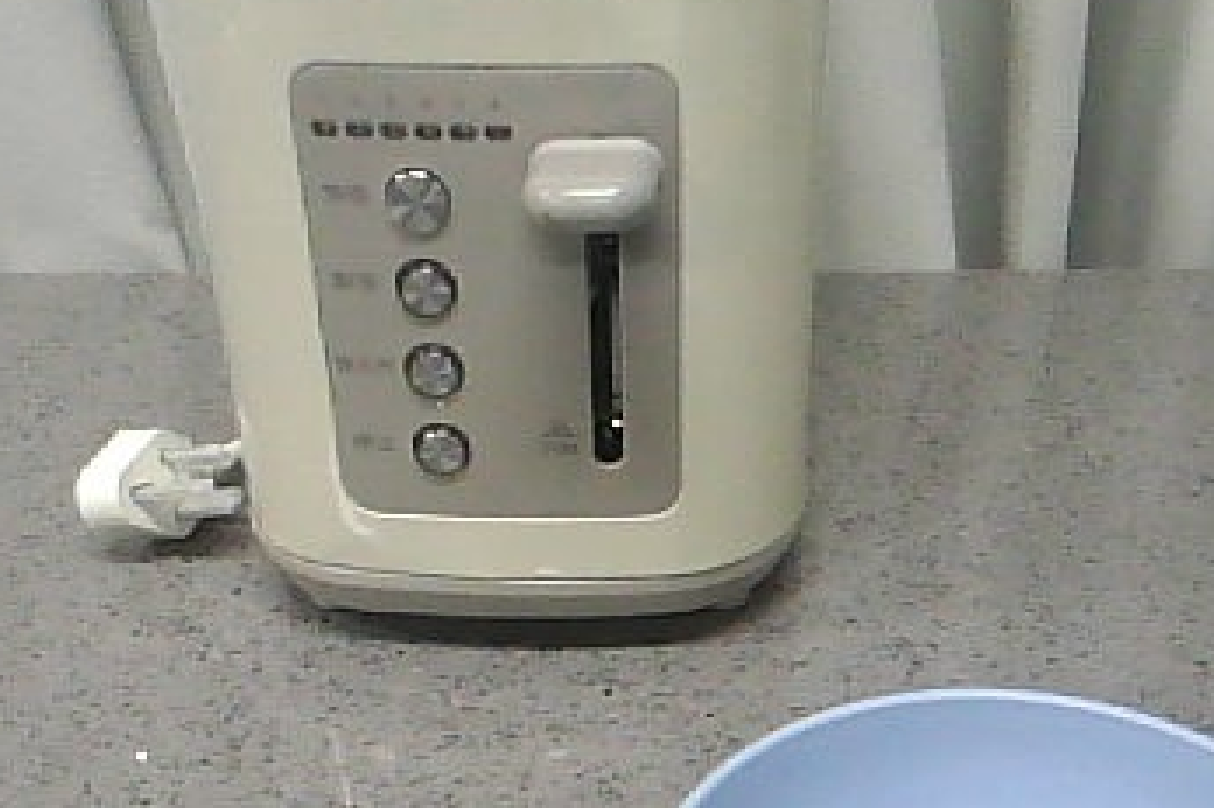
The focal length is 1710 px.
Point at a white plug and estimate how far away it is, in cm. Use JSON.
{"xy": [148, 484], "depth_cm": 47.9}
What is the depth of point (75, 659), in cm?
45.4
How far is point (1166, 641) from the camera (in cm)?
46.0
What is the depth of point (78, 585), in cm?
48.2
